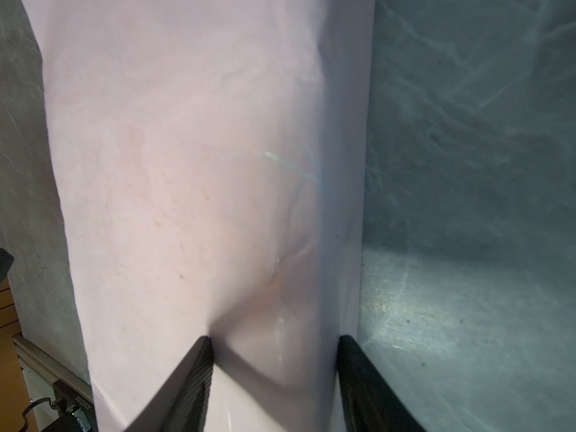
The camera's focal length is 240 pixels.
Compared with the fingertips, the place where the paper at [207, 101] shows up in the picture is higher.
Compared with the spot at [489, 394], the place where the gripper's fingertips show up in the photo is higher.
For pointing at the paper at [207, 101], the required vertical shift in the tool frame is up.
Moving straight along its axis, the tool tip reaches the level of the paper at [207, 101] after 7 mm.
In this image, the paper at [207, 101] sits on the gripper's left.
